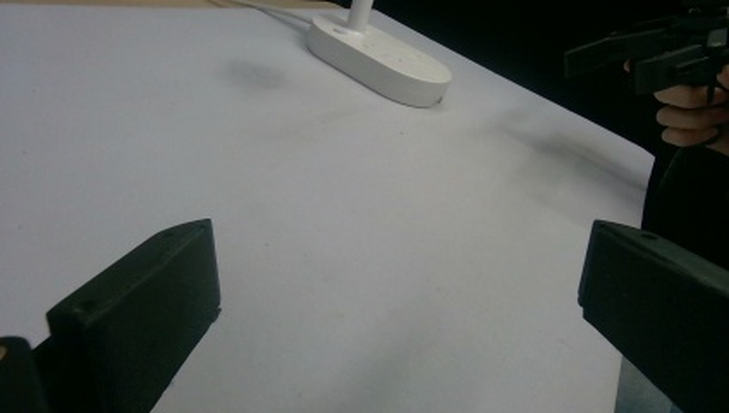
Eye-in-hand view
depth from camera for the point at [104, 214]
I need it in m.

0.182 m.

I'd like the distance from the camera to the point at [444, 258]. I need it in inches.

It's roughly 9.1 in from the lens.

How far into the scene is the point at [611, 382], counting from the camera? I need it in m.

About 0.198 m.

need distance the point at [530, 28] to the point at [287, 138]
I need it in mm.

Roughly 505 mm in a straight line.

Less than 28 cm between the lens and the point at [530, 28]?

No

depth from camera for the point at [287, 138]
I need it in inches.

Somewhere near 11.0 in.

